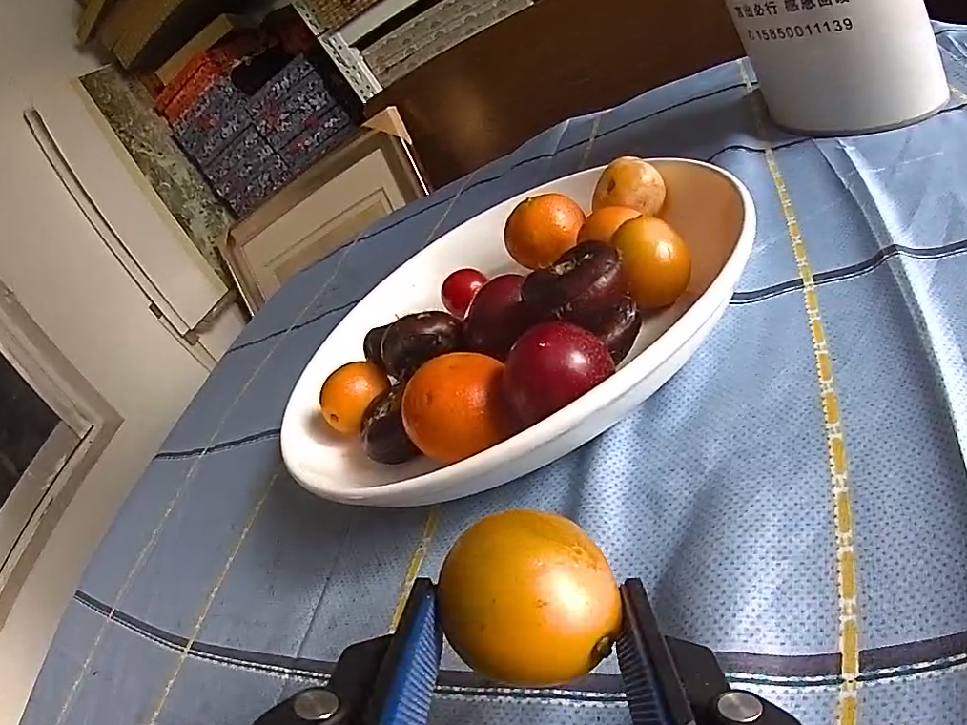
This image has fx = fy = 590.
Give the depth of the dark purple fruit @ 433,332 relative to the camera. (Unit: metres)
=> About 0.255 m
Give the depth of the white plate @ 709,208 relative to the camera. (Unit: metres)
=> About 0.257 m
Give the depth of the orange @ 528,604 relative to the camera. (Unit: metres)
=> About 0.103 m
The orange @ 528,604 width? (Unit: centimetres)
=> About 3.5 cm
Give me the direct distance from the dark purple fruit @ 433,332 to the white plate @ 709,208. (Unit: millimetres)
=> About 144 mm
